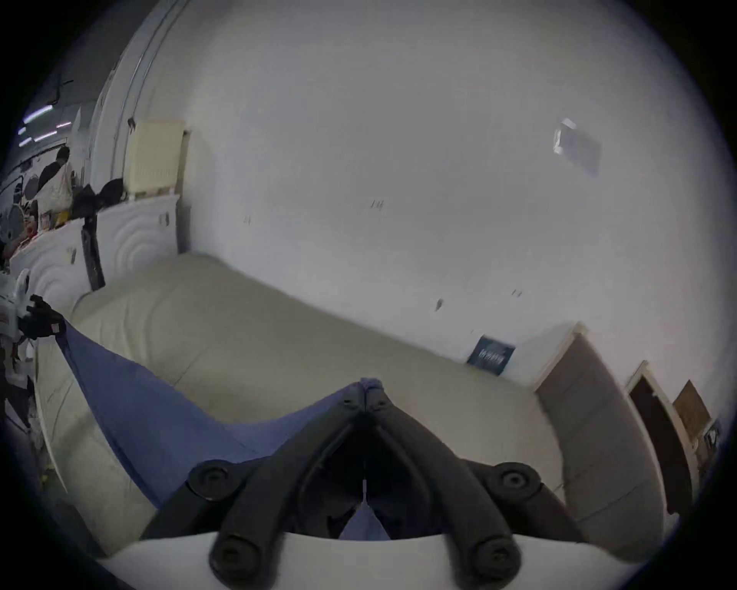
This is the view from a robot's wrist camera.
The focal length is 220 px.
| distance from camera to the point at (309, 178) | 0.781 m |
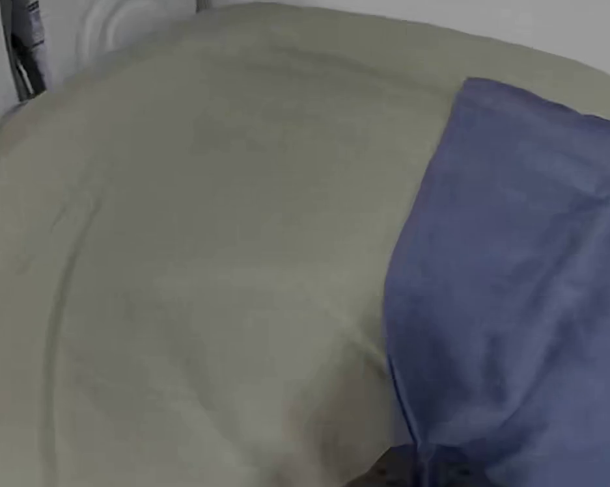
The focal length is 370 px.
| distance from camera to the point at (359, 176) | 0.262 m |
